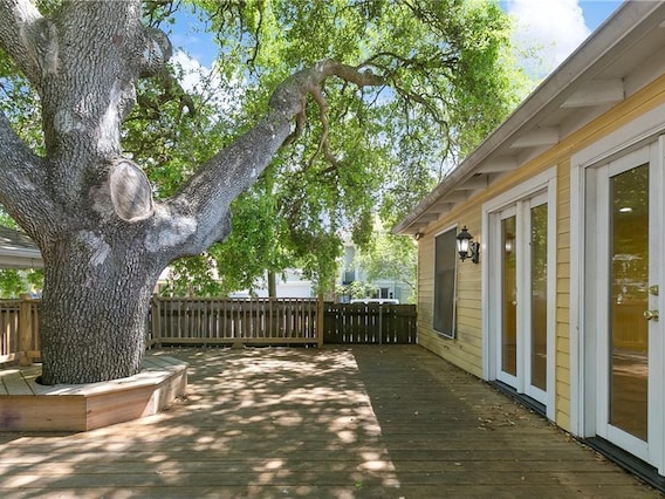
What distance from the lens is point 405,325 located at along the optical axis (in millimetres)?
9544

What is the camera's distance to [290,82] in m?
6.07

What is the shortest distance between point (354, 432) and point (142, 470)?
1.50 meters

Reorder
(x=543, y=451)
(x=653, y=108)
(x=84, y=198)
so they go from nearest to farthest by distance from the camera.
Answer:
1. (x=653, y=108)
2. (x=543, y=451)
3. (x=84, y=198)

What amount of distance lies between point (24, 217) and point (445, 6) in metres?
6.78

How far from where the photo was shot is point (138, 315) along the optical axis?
13.0ft

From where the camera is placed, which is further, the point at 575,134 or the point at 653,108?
the point at 575,134

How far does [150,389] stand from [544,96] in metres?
3.66

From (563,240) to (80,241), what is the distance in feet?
12.6

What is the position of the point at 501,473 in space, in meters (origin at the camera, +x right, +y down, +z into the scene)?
(1.00, 1.32, 2.74)

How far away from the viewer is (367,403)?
14.3 ft

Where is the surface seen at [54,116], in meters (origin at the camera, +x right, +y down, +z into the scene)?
(-2.31, -1.10, 3.78)

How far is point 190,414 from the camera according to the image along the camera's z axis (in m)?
3.95

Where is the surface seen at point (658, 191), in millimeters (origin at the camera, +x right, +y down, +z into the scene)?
(1815, -323, 2596)

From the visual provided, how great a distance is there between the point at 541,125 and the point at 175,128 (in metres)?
5.92

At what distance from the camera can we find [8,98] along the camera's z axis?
7476mm

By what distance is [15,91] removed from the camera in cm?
740

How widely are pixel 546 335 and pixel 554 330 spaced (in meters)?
0.29

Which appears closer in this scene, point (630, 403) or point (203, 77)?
point (630, 403)

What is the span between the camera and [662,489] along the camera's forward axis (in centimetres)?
242

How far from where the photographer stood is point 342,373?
5.98 meters

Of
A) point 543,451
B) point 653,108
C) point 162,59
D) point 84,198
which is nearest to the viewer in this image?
point 653,108

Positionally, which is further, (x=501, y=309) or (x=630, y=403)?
(x=501, y=309)
